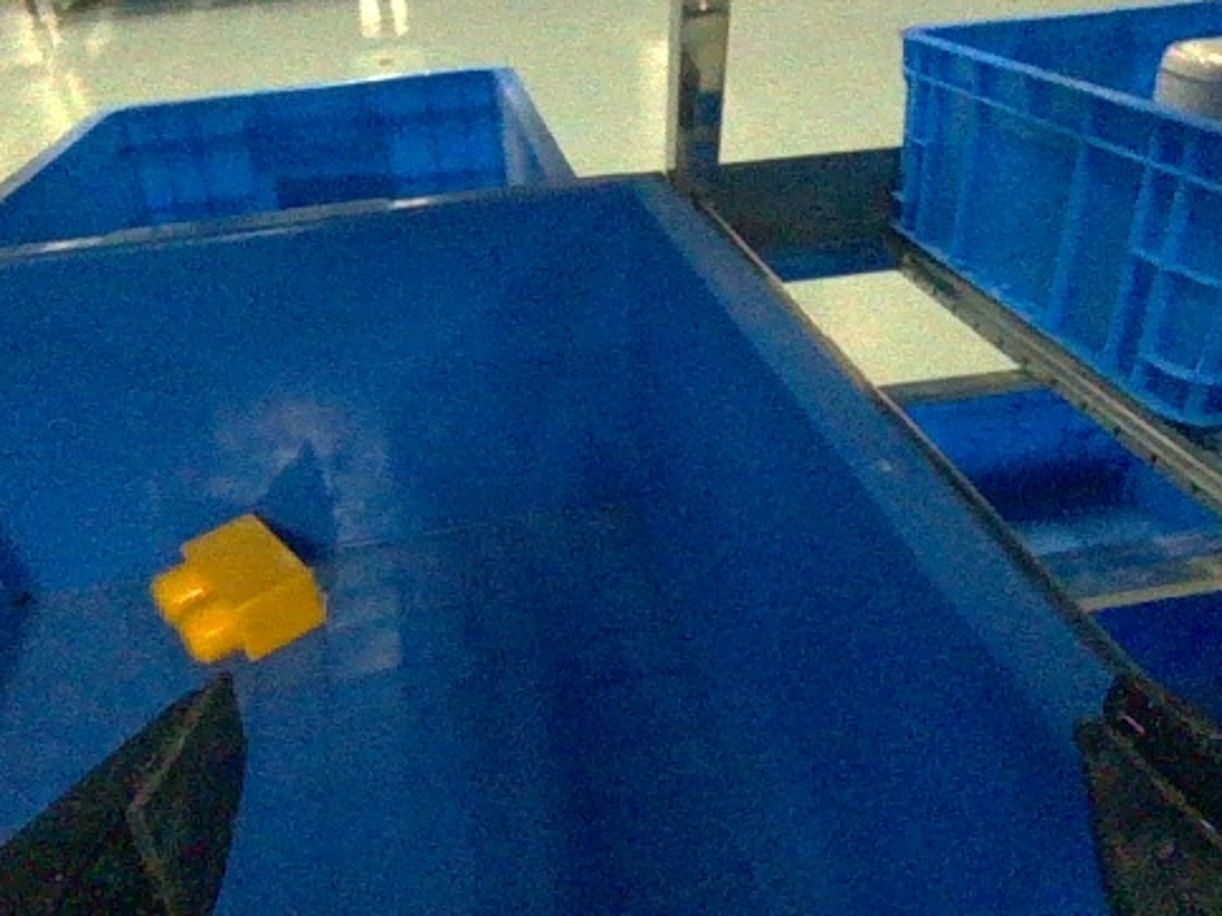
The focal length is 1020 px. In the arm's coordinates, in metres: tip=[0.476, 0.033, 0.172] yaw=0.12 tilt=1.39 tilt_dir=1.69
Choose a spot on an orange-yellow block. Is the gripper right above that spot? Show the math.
Orange-yellow block: at (239, 590)
Spot straight below the gripper: below the picture
Offset right in the picture ≈ -0.163 m
Offset up in the picture ≈ 0.248 m
Picture right, in the arm's axes = (cos(yaw), sin(yaw)) = (cos(0.12), sin(0.12)) = (0.993, 0.120)
Picture up, in the arm's axes = (-sin(yaw), cos(yaw)) = (-0.120, 0.993)
Move = offset right × picture right + offset up × picture up = -0.163 × (0.993, 0.120) + 0.248 × (-0.120, 0.993) = (-0.192, 0.227) m
Target = tip + move = (0.476, 0.033) + (-0.192, 0.227) = (0.284, 0.260) m
Distance to move = √((-0.192)² + 0.227²) = 0.297 m
Lined up (within 0.02 m)? 0.297 ≥ 0.02, so no
